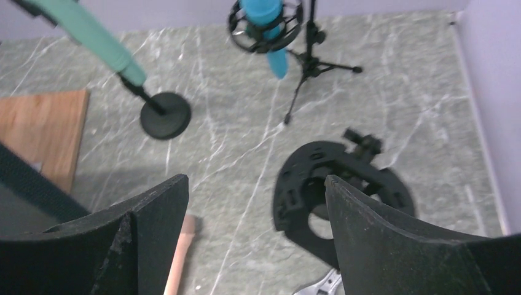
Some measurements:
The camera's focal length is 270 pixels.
Should you shift left or right to be lined up with the empty black shock mount seen at x=301, y=184? Right.
How far should I advance the hand so its fingertips are level with the empty black shock mount seen at x=301, y=184? Round it. Write numbers in words. Two centimetres.
